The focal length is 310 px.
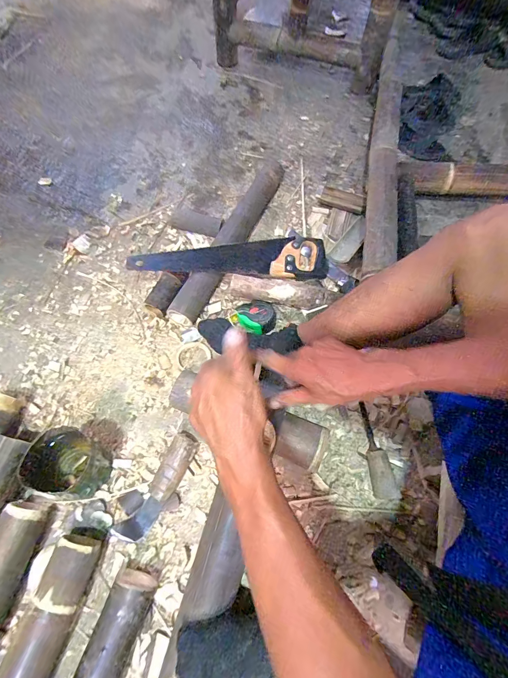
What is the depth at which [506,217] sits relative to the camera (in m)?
0.387

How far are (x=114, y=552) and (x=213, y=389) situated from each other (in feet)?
1.325

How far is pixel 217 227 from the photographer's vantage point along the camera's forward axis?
83.3 centimetres

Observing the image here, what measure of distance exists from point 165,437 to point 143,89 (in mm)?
1166

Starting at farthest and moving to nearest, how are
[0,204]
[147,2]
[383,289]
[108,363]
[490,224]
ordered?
[147,2] → [0,204] → [108,363] → [383,289] → [490,224]

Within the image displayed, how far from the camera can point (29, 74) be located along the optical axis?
1.050 meters

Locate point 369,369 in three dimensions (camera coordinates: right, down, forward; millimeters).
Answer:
(133, 35, 359)

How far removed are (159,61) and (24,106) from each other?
1.606 ft

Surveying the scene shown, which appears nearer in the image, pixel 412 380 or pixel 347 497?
pixel 412 380

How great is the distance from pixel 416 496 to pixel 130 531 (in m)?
0.510

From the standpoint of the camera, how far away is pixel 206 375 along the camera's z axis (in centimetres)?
34.5

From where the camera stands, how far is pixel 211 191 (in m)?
0.889

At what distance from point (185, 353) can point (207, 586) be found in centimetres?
40.6

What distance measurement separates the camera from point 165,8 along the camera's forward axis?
123.8 cm

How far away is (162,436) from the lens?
614 millimetres

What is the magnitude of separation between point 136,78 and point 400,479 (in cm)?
144.8

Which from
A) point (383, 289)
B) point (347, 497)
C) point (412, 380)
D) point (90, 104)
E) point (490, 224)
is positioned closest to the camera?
point (412, 380)

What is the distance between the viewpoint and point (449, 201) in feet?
2.807

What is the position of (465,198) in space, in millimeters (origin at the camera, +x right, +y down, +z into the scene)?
(572, -378, 843)

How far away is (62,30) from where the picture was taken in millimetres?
1108

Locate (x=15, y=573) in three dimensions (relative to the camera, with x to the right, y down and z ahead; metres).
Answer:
(-0.378, 0.371, 0.495)

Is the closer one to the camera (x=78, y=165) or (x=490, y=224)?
(x=490, y=224)

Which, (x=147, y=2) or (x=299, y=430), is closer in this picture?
(x=299, y=430)
